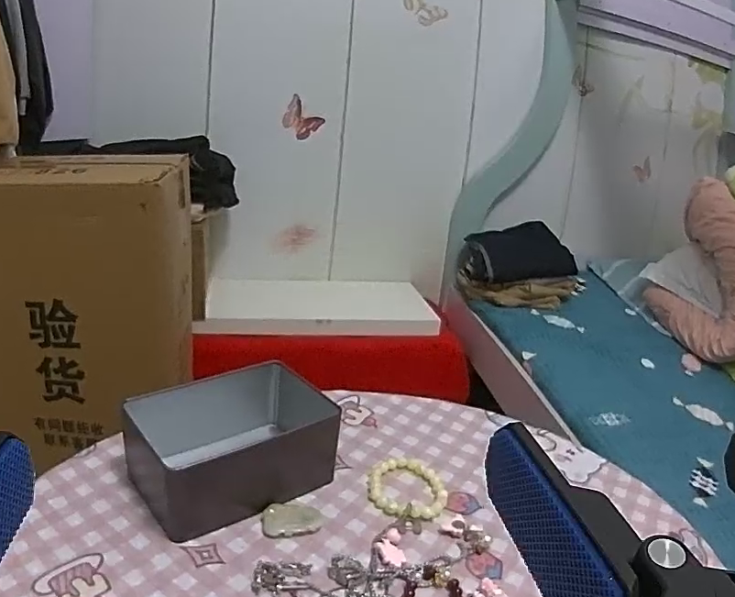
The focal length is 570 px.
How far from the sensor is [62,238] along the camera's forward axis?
0.867 metres

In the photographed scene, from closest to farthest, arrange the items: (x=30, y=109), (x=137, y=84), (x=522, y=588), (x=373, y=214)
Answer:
1. (x=522, y=588)
2. (x=30, y=109)
3. (x=137, y=84)
4. (x=373, y=214)

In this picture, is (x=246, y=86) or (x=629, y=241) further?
(x=629, y=241)

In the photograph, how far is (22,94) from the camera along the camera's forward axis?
113.7 centimetres

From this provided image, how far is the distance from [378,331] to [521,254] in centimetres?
48.2

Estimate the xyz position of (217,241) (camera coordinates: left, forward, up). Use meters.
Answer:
(0.450, 1.662, 0.172)

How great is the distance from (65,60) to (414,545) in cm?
150.3

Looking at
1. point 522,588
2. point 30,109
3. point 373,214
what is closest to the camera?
point 522,588

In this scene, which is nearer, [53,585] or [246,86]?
[53,585]

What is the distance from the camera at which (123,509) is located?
1.212 ft

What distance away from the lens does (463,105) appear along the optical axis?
1.660 m

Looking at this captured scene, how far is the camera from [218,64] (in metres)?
1.470

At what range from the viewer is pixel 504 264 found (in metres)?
1.583

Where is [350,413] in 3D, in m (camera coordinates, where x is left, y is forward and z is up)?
(0.014, 0.532, -0.108)

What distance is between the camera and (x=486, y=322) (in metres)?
1.553

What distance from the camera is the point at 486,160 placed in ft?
5.711

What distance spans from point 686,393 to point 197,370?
124.4 cm

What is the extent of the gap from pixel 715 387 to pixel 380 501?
1.231m

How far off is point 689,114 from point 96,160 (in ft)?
6.549

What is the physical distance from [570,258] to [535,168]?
0.342 metres

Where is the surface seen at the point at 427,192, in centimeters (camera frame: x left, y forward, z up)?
(-19.2, 174.1, 32.7)

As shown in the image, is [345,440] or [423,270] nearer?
[345,440]

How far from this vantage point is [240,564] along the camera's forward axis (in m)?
0.342
